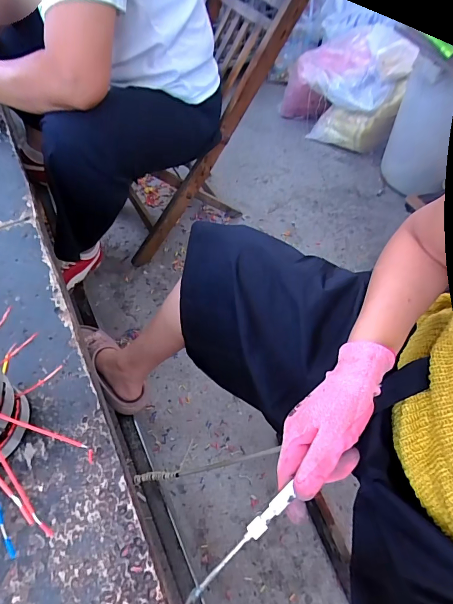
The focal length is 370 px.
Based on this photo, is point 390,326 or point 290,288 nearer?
point 390,326

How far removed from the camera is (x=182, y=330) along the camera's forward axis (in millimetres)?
648

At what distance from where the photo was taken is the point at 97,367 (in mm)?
765

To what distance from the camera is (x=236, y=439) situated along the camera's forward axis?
0.912 meters

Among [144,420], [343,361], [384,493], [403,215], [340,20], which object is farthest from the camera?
[340,20]

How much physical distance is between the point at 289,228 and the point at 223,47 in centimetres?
56.0

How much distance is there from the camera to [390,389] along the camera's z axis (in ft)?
1.337

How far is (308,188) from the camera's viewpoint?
1.388 m

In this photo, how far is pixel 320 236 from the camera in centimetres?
125.9

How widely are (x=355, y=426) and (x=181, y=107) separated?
863mm

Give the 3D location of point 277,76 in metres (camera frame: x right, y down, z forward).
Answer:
(0.230, -1.015, 1.675)

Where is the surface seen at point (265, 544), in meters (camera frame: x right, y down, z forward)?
(0.083, 0.522, 0.787)

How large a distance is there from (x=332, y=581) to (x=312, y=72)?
1608 mm

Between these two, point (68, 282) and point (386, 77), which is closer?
point (68, 282)

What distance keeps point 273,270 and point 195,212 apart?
33.50 inches

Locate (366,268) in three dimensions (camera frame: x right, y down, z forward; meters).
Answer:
(0.448, -0.108, 1.181)

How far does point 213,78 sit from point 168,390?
2.556ft

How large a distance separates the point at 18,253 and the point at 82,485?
333 millimetres

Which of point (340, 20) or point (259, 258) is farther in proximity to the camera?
point (340, 20)

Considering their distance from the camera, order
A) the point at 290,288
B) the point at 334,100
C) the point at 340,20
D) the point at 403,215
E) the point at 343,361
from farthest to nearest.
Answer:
the point at 340,20 → the point at 334,100 → the point at 403,215 → the point at 290,288 → the point at 343,361

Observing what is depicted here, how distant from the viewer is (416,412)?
1.291 ft

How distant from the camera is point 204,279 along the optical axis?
579mm

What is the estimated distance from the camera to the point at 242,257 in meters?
0.530
